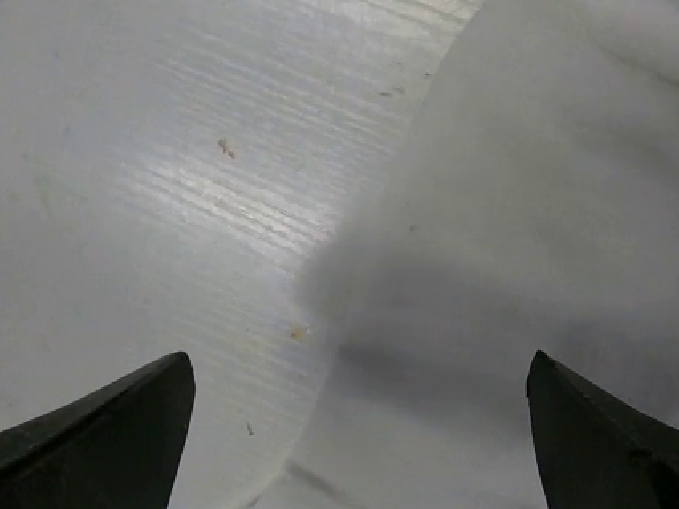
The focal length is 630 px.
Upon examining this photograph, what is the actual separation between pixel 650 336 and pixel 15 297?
197mm

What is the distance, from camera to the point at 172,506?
0.219 metres

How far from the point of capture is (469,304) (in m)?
0.166

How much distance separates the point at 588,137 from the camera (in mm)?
146

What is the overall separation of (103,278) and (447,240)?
0.109 meters

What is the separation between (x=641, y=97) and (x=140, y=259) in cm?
14.5

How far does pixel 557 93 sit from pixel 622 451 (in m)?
0.088

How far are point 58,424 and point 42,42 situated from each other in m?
0.129

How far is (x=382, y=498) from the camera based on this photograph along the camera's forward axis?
0.190 m

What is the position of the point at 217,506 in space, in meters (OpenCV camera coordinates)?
(-0.041, 0.086, 0.212)

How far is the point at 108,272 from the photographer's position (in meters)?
0.201

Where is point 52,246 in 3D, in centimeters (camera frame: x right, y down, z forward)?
(-9.0, -0.2, 20.5)

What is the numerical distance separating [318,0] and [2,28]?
0.097 metres

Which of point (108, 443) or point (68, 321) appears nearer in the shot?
point (108, 443)

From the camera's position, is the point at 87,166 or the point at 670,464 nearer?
the point at 670,464

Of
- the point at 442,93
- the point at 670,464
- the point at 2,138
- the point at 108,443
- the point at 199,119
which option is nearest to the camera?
the point at 670,464

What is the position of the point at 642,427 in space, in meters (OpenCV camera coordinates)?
(0.048, 0.027, 0.095)

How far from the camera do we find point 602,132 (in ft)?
0.474

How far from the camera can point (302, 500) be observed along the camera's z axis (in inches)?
7.88

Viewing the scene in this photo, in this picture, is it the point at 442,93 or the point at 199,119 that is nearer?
the point at 442,93

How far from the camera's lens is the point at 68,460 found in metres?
0.094

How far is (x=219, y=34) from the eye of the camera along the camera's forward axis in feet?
0.556

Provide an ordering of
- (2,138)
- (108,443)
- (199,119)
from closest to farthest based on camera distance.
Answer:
1. (108,443)
2. (199,119)
3. (2,138)
